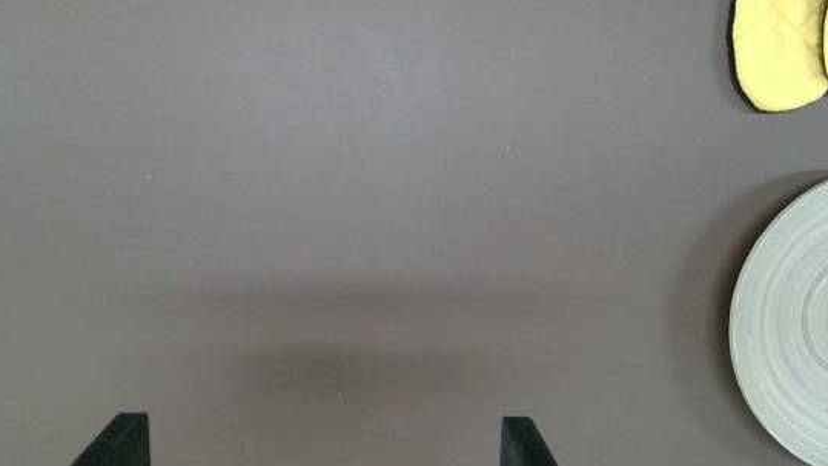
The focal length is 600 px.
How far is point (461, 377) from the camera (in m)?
0.57
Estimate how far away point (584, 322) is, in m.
0.57
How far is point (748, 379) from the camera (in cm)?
54.6
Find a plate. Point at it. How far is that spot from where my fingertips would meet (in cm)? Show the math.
Where the fingertips would meet: pixel (328, 427), depth ≈ 16.4 cm
Plate: pixel (793, 296), depth ≈ 55.0 cm
Forward = object depth − fingertip depth = 55.0 − 16.4 = 38.6 cm
Right of the fingertips ≈ 40.9 cm
Down from the fingertips ≈ 2.5 cm
Distance = √(forward² + right² + down²) = √(38.6² + 40.9² + 2.5²) = 56.3 cm
